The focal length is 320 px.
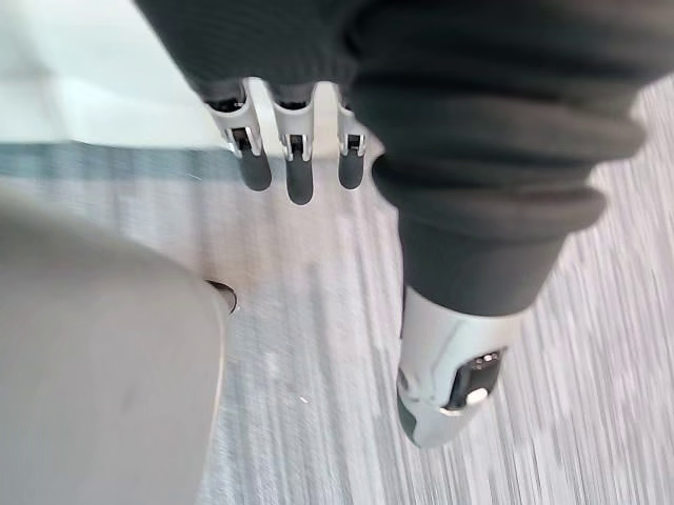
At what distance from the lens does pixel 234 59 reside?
0.217 ft

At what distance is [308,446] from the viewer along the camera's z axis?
58.0 centimetres

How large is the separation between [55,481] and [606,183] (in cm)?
177.6

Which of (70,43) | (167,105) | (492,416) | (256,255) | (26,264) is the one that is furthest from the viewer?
(492,416)

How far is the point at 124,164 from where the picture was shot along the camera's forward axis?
1.644ft

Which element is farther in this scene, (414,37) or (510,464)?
(510,464)

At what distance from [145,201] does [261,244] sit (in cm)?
19.2

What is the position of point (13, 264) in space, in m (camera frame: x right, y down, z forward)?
(-0.172, 0.002, 0.164)

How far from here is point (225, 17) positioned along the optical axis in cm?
5.9

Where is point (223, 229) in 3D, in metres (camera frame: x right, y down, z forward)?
(-0.210, -0.054, 0.554)

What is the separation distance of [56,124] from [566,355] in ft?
4.344

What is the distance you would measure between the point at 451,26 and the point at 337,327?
0.612m

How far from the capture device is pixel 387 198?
62 mm

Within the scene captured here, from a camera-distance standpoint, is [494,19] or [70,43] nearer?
[494,19]

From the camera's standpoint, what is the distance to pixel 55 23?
23.2 centimetres

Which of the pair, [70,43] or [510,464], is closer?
[70,43]

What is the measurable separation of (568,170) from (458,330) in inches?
1.32

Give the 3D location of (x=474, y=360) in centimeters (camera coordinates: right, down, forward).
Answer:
(2.8, 2.2, 6.9)

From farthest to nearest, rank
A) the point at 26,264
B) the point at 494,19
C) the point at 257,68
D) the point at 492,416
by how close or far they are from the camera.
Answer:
1. the point at 492,416
2. the point at 26,264
3. the point at 257,68
4. the point at 494,19

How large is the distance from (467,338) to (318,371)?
580 millimetres

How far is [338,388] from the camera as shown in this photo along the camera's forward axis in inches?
24.42

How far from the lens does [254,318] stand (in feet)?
1.835

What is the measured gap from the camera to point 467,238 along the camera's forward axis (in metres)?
0.053
